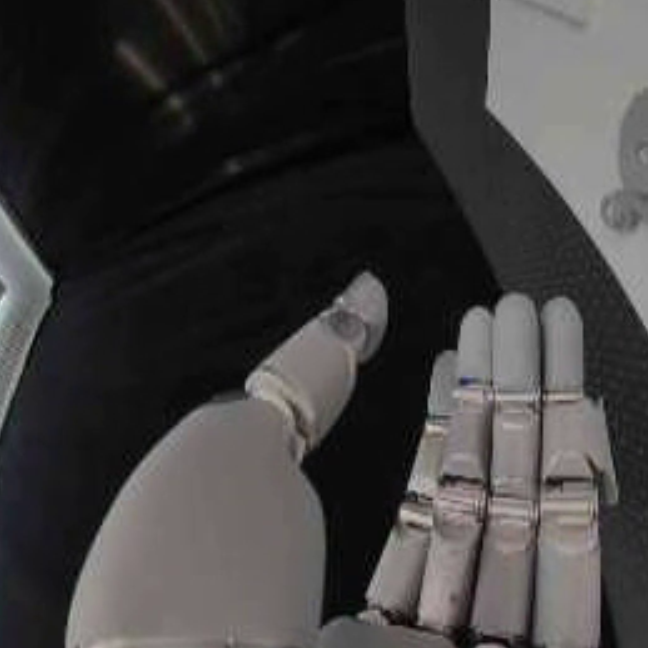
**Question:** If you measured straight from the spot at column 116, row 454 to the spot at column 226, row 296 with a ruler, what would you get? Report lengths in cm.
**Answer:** 49.1 cm

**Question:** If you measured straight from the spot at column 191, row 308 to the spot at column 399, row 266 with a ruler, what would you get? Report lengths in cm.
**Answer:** 64.2 cm

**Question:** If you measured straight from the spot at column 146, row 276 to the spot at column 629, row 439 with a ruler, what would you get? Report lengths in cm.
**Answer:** 138.0 cm

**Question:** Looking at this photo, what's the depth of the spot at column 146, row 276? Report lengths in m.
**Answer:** 1.205 m

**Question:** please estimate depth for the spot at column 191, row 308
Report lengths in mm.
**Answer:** 1041 mm

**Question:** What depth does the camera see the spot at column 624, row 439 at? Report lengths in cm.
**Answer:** 18.2 cm

